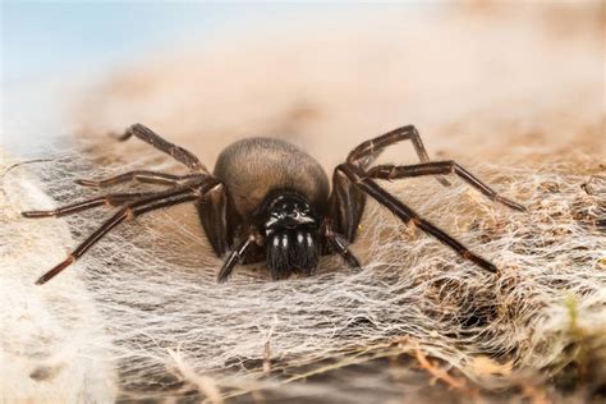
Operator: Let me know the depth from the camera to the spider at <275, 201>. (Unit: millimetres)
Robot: It's about 77 mm away.
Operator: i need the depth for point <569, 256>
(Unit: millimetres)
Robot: It's roughly 70 mm from the lens.
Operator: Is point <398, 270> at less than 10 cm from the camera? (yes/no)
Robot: yes
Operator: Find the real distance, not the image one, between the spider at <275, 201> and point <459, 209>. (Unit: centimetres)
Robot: ~1.2 cm
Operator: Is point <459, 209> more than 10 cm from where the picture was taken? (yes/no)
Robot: no
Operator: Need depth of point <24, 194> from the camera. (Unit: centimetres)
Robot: Point <24, 194> sits about 7.7 cm away.
